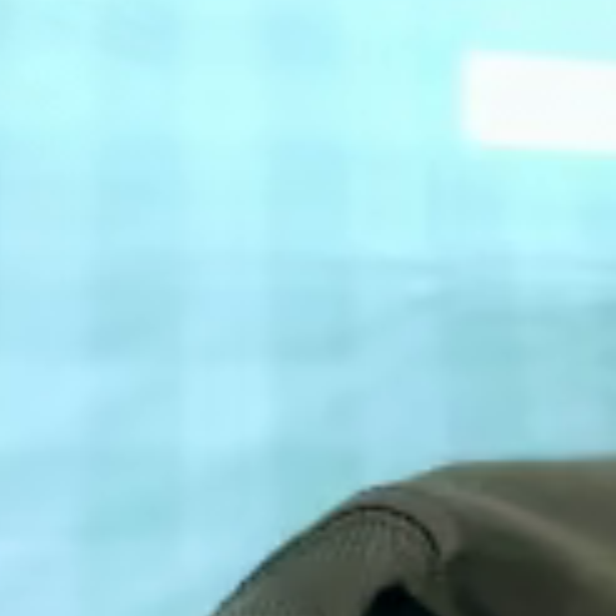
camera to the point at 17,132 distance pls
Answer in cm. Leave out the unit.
53.5

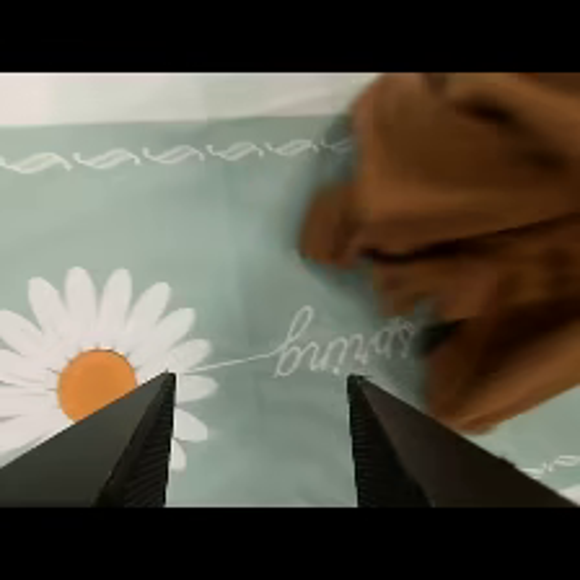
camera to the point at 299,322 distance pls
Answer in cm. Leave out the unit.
35.3

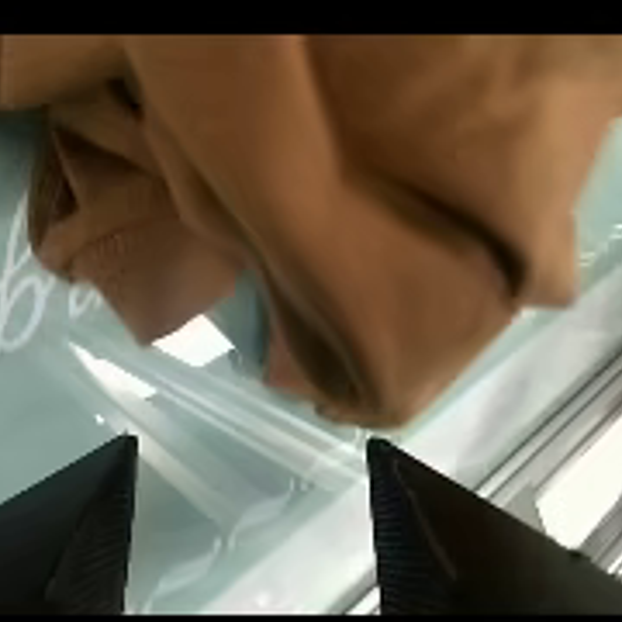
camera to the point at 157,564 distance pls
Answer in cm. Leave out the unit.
26.0

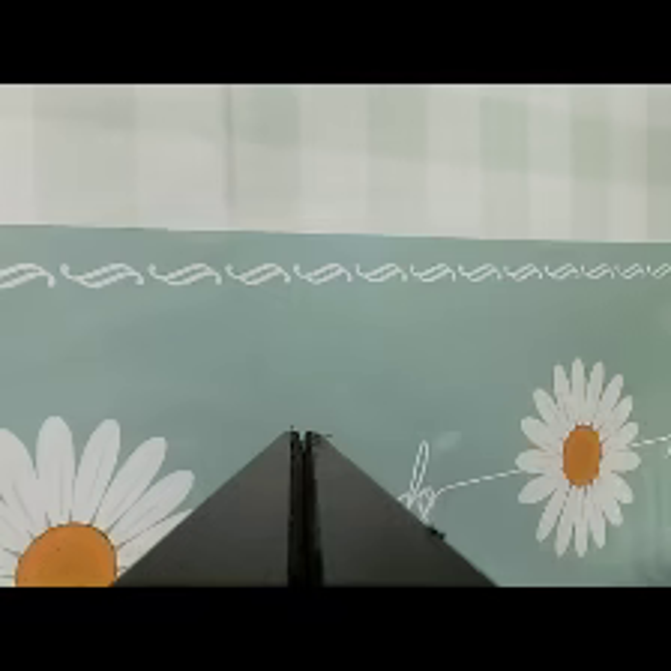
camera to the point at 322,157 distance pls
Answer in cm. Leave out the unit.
33.9

